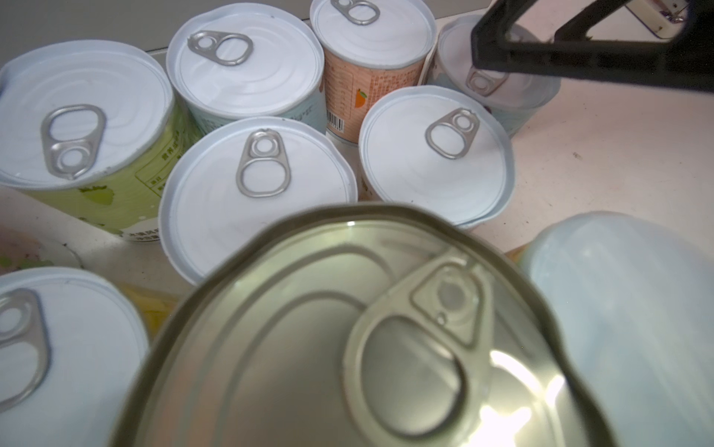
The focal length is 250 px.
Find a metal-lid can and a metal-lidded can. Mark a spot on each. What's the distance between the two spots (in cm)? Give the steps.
Metal-lid can: pixel (435, 145), depth ≈ 11.9 cm
Metal-lidded can: pixel (244, 56), depth ≈ 12.7 cm
Offset across the image ≈ 10.5 cm
Depth offset = 12.7 - 11.9 = 0.8 cm
Distance = √(offset across the image² + depth offset²) = √(10.5² + 0.8²) = 10.5 cm
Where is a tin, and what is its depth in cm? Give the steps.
Pixel: (511, 95)
Edge pixels: (439, 36), (533, 114)
Size in pixels = √((533 - 439)² + (114 - 36)²) = 122 px
Real size ≈ 6.9 cm
Depth = focal length · real size / size in pixels = 250 · 6.9 / 122 = 14.1 cm
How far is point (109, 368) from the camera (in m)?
0.075
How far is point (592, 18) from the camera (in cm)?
13.9
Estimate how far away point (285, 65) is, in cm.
12.8
